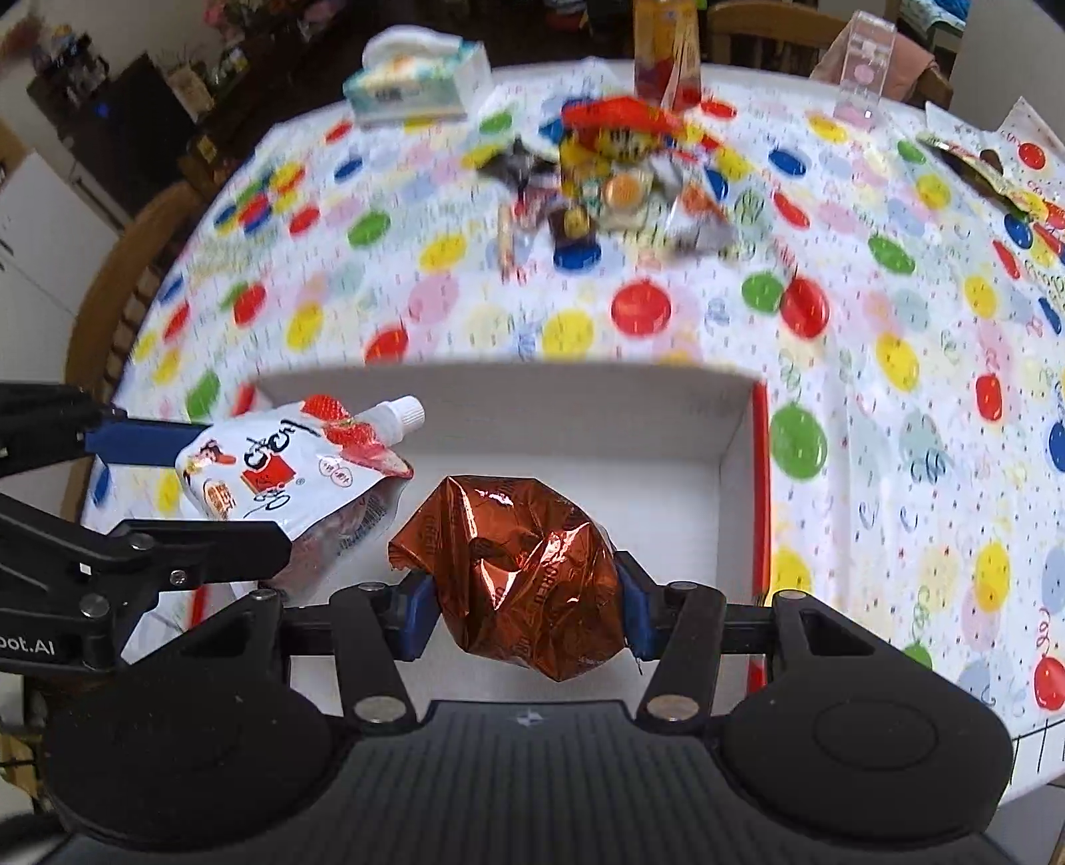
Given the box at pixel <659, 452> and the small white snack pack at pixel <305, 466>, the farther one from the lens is the box.
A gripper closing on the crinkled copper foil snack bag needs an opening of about 67 mm.
